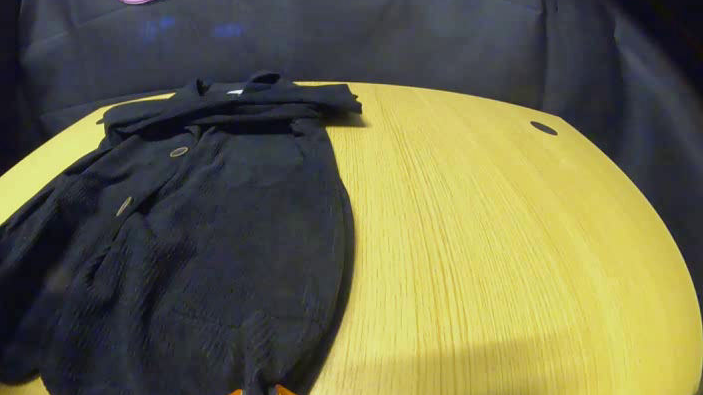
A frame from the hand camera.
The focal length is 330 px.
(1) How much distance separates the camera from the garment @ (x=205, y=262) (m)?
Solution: Maybe 0.193 meters.
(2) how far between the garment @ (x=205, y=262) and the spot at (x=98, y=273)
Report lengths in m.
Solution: roughly 0.076 meters
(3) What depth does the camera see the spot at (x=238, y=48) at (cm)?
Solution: The depth is 72.0 centimeters.
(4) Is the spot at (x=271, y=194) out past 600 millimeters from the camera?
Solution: Nope
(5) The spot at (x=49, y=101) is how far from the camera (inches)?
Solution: Around 29.7 inches.
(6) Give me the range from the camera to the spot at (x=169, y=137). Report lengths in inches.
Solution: 14.3 inches from the camera.
